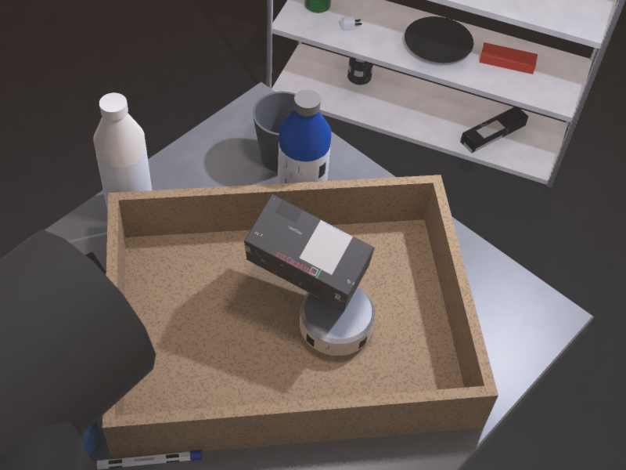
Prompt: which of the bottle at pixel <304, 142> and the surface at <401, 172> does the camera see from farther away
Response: Ranking the bottle at pixel <304, 142> and the surface at <401, 172> by depth, the farther comes out as the surface at <401, 172>.

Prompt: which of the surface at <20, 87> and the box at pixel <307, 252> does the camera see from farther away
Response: Ranking the surface at <20, 87> and the box at pixel <307, 252> by depth, the farther comes out as the surface at <20, 87>.

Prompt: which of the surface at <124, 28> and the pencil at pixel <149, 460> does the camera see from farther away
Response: Ranking the surface at <124, 28> and the pencil at pixel <149, 460> by depth, the farther comes out as the surface at <124, 28>.

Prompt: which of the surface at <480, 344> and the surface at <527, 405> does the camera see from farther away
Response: Ranking the surface at <480, 344> and the surface at <527, 405> by depth, the farther comes out as the surface at <527, 405>.

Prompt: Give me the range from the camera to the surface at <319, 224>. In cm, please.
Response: The distance from the camera to the surface at <319, 224> comes out to 99.3cm.

